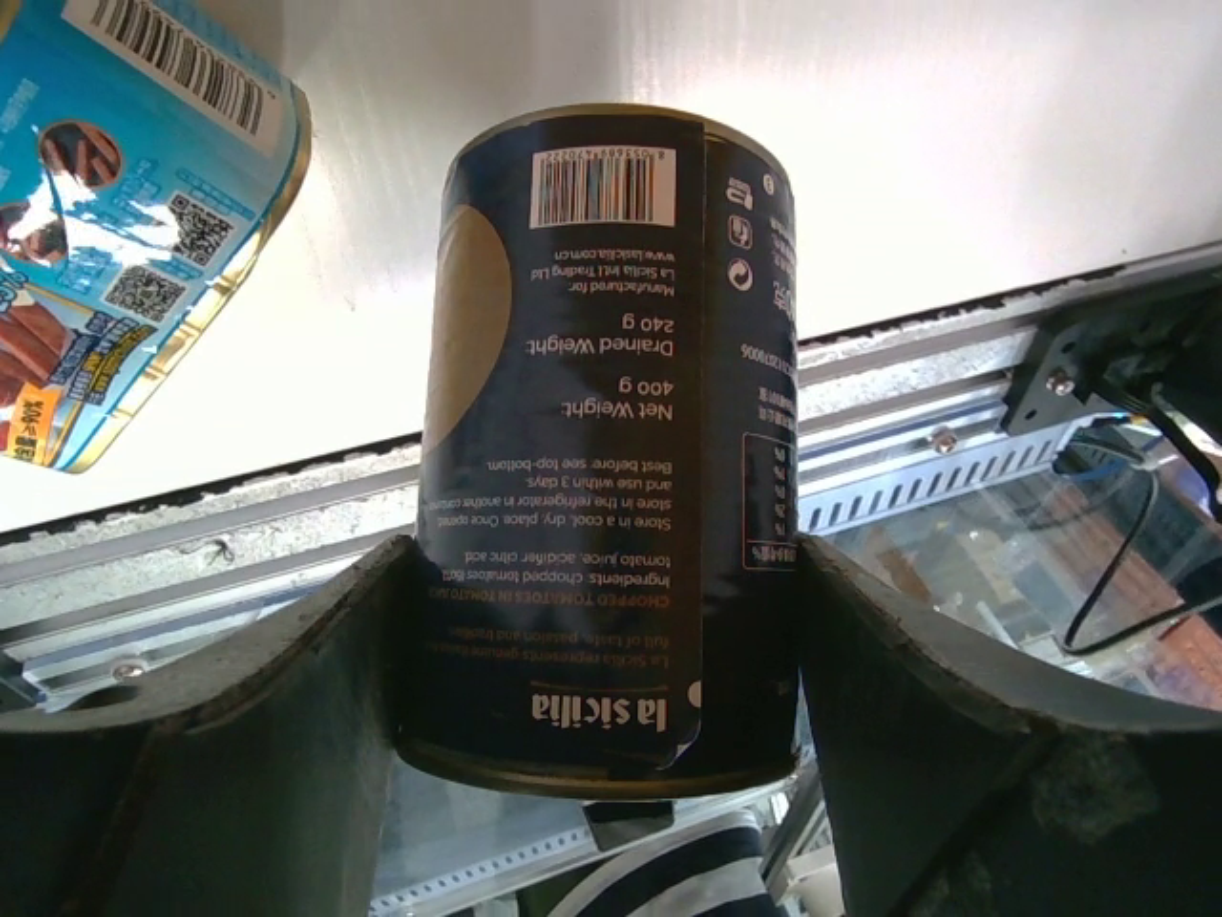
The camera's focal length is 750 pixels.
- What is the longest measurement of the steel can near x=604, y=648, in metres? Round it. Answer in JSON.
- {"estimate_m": 0.11}
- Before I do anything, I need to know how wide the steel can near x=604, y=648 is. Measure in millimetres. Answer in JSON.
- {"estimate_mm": 63}
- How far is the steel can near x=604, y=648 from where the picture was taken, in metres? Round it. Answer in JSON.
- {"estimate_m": 0.10}
